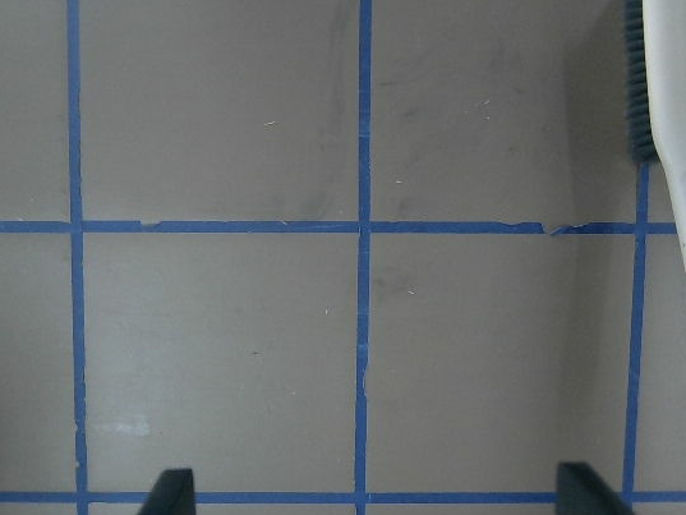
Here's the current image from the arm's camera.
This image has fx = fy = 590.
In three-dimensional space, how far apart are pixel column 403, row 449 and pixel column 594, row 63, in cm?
~36.7 cm
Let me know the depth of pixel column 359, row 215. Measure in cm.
It's 50.5 cm away.
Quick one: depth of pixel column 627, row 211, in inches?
20.2 in or so.
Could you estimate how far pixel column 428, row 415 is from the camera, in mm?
That's 519 mm.
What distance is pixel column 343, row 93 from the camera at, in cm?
49.8 cm.
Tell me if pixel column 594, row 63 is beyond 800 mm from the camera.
No
